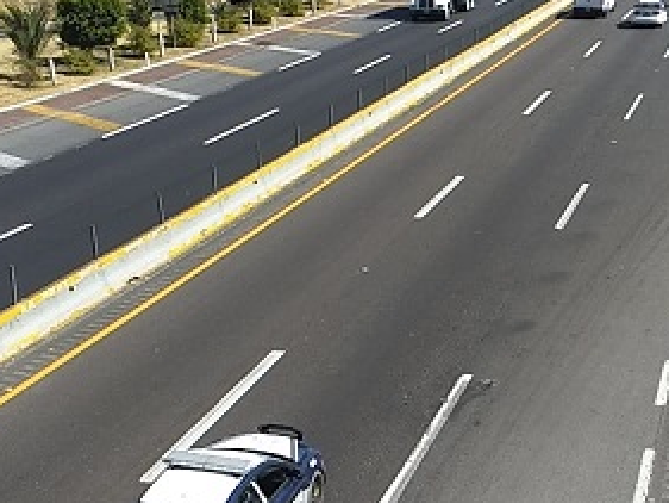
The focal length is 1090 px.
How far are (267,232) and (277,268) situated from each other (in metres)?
2.51

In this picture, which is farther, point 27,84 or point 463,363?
point 27,84

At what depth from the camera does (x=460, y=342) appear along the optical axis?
17.1 metres

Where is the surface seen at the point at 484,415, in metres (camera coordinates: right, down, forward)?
(2.05, 2.24, 14.76)

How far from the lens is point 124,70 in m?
42.7

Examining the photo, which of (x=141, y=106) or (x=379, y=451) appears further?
(x=141, y=106)

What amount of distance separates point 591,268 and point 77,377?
9.69 m

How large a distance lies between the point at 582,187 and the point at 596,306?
306 inches

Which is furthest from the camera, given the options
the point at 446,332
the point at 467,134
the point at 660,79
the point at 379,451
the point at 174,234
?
the point at 660,79

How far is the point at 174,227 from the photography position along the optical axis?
71.4 feet

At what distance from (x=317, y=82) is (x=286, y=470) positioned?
29.3 m

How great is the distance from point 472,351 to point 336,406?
2.71m

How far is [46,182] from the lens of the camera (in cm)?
2677

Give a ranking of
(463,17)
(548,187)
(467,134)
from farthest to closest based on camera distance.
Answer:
(463,17), (467,134), (548,187)

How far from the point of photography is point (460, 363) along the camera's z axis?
53.4ft

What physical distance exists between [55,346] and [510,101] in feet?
72.2

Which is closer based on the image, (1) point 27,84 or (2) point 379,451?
(2) point 379,451

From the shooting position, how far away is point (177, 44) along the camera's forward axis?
4777cm

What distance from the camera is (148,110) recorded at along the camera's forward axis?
35662mm

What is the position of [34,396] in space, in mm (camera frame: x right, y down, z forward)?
(-4275, 2075, 15574)

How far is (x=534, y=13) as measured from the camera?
2086 inches

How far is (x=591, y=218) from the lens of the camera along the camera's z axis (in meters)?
23.4

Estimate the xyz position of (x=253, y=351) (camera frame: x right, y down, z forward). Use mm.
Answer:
(-1254, 1556, 16908)
